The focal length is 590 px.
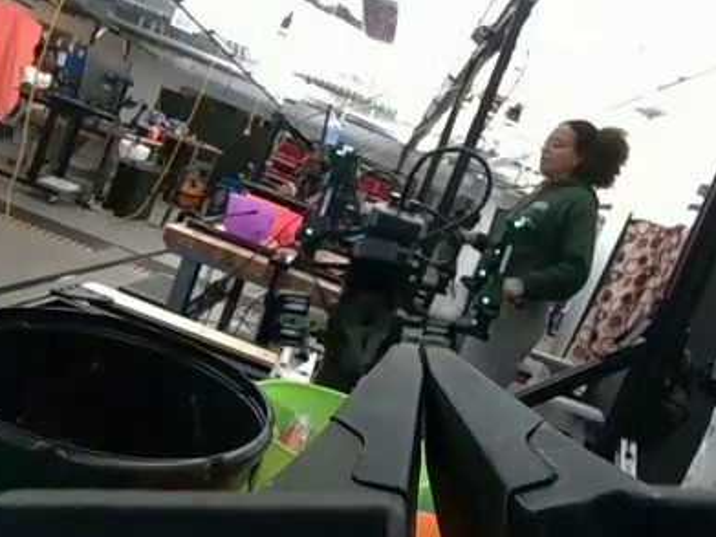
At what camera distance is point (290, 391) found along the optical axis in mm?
463

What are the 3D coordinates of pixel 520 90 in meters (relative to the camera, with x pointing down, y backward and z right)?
(-1.450, -4.822, 1.334)

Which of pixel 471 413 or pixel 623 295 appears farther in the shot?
pixel 623 295

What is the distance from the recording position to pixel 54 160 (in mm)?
5124

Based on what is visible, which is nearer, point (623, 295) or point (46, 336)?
point (46, 336)

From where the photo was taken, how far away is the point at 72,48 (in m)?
4.942

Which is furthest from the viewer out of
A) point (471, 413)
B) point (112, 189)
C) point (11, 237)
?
point (112, 189)

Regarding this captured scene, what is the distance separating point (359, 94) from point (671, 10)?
7.985 feet

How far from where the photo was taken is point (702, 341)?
3190mm

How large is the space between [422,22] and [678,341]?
4412 mm

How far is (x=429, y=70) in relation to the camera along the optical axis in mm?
5043

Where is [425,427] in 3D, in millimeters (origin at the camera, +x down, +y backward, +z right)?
(24, -91, 10)

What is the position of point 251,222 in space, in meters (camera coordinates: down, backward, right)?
(-0.155, -2.026, -0.358)

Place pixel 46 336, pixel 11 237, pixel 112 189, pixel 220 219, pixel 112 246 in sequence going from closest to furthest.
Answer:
1. pixel 46 336
2. pixel 220 219
3. pixel 11 237
4. pixel 112 246
5. pixel 112 189

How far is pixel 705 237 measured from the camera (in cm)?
70.6

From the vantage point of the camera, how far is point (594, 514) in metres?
0.042

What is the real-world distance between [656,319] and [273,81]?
4.834 meters

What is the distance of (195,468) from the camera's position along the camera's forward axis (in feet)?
0.828

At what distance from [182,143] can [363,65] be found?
171.3 cm

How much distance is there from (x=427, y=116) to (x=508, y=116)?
26.45 inches

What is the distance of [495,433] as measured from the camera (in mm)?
70

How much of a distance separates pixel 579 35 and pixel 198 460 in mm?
4805

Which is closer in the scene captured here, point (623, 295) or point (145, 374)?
point (145, 374)
